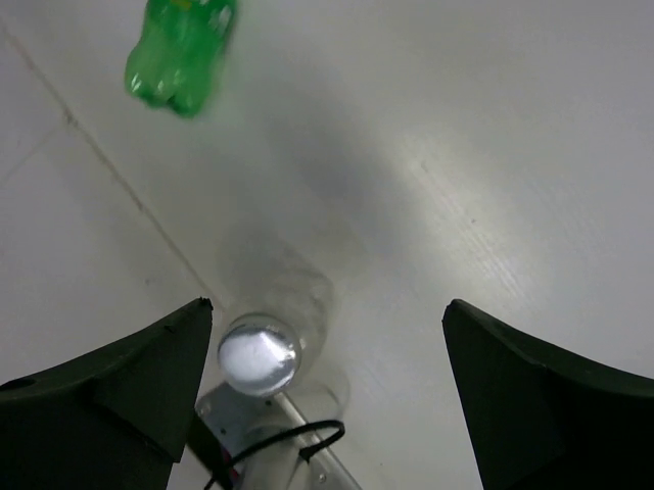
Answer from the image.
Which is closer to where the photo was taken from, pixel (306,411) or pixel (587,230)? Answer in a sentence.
It's pixel (587,230).
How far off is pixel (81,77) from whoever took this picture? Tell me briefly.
Somewhere near 0.359 metres.
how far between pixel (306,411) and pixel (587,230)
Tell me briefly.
Roughly 0.302 metres.
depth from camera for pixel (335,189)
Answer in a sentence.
It's about 0.349 metres away.
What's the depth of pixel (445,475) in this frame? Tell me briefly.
0.389 metres.
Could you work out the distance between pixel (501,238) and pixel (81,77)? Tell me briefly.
Just about 0.398 metres.
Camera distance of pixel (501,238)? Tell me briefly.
Roughly 0.339 metres.
